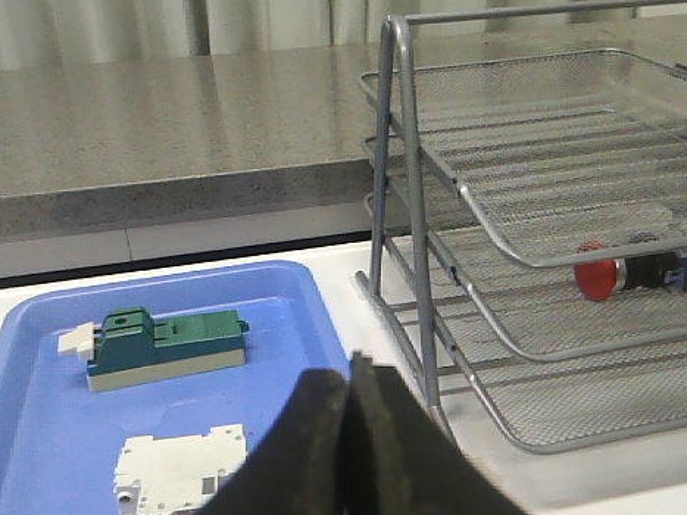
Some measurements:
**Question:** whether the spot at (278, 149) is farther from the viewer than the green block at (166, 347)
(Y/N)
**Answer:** Y.

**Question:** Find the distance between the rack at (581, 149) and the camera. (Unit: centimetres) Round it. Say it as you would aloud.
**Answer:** Fifty-seven centimetres.

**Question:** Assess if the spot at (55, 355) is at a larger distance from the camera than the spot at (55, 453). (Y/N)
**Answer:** Y.

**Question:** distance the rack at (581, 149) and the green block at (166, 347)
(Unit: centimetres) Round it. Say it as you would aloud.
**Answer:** Thirty-six centimetres.

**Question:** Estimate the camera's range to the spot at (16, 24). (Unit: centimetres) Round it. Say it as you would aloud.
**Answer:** One hundred ten centimetres.

